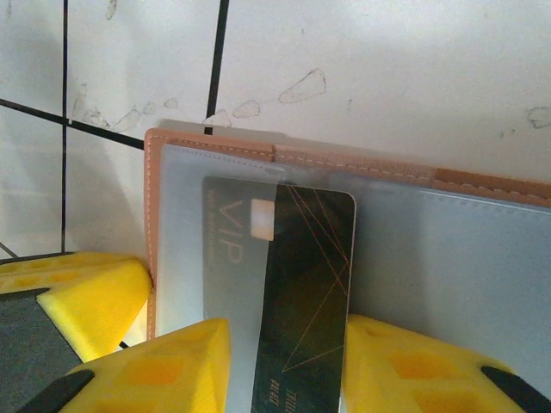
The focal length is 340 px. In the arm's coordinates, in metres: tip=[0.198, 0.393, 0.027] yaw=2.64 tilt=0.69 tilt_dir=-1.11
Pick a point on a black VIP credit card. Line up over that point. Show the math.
Black VIP credit card: at (309, 284)
Spot straight below the gripper: (282, 335)
Gap right in the image ≈ 0.009 m
Gap up in the image ≈ 0.016 m
Image right, in the arm's axes = (cos(yaw), sin(yaw)) = (cos(2.64), sin(2.64)) = (-0.877, 0.481)
Image up, in the arm's axes = (-sin(yaw), cos(yaw)) = (-0.481, -0.877)
Move = gap right * image right + gap up * image up = 0.009 * (-0.877, 0.481) + 0.016 * (-0.481, -0.877) = (-0.016, -0.010) m
Goal = tip + move = (0.198, 0.393) + (-0.016, -0.010) = (0.182, 0.383) m
Distance to move = sqrt((-0.016)^2 + (-0.010)^2) = 0.019 m
Already lined up (within 0.02 m)? 0.019 < 0.02, so yes
